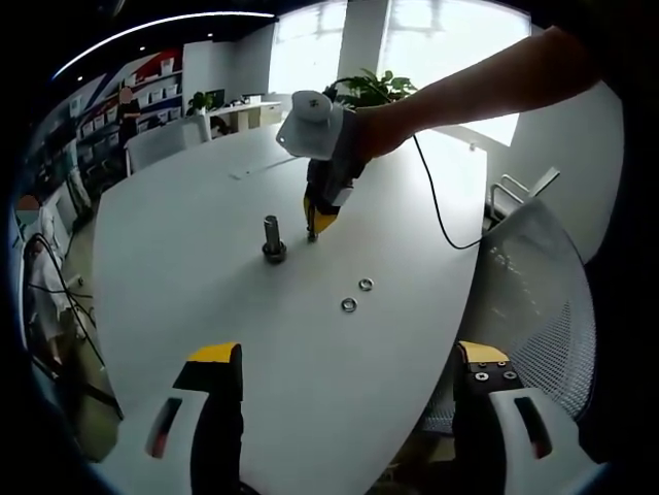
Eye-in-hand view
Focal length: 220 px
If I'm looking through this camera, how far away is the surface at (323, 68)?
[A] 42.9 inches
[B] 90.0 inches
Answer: [B] 90.0 inches
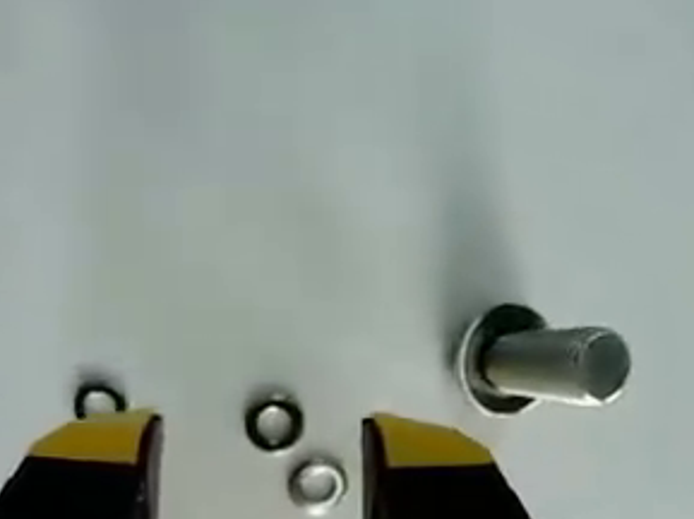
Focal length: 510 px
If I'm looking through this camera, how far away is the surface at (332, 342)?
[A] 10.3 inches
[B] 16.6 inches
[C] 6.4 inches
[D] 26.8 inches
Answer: [C] 6.4 inches
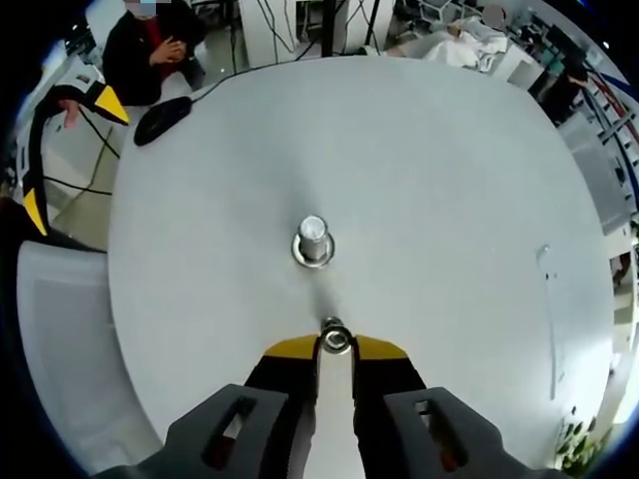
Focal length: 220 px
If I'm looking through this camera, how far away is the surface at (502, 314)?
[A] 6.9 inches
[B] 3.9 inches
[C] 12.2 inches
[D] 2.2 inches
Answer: [A] 6.9 inches
